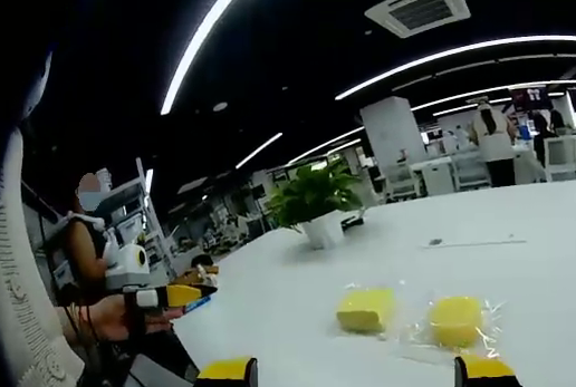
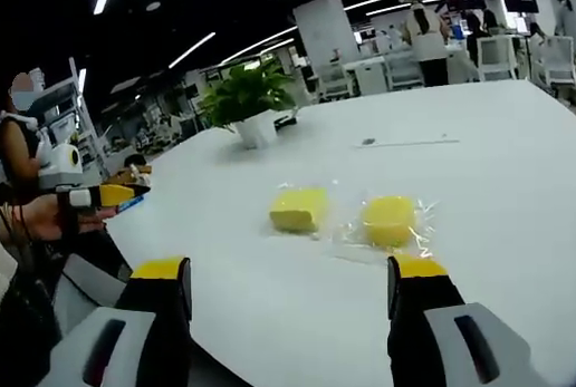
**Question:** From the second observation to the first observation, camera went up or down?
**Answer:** Up

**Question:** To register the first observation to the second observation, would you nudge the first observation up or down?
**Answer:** Up

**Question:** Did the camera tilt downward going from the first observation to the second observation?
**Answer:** Yes

